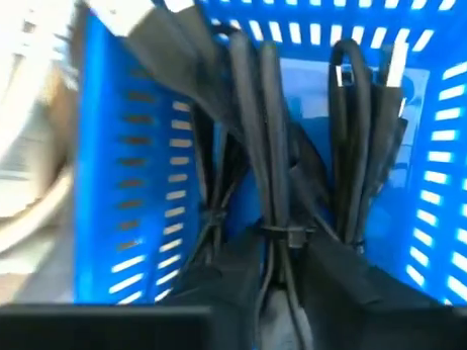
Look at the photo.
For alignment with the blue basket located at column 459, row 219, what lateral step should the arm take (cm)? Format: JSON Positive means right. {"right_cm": 5.1}
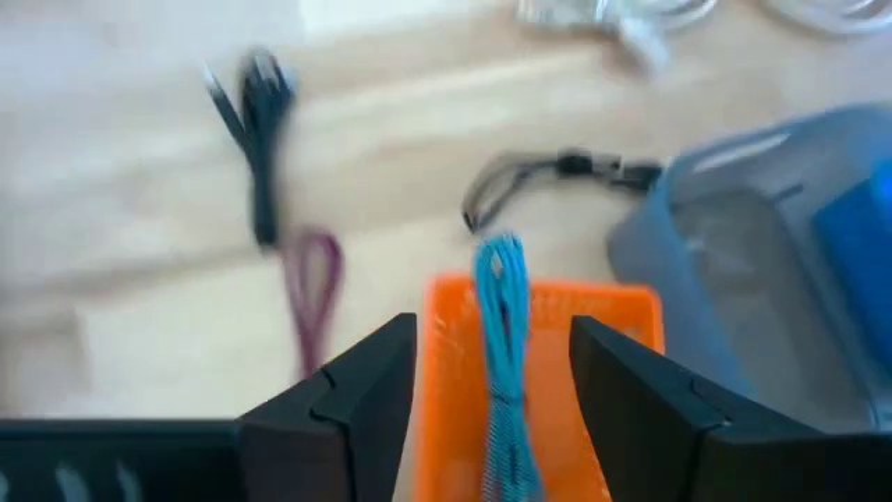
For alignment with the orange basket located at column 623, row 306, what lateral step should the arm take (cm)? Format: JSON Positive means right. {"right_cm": 7.5}
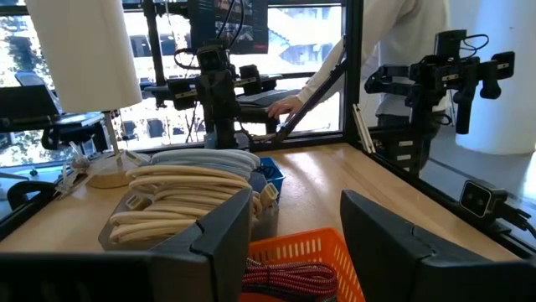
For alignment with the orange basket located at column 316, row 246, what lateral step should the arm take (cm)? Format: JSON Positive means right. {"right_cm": 4.3}
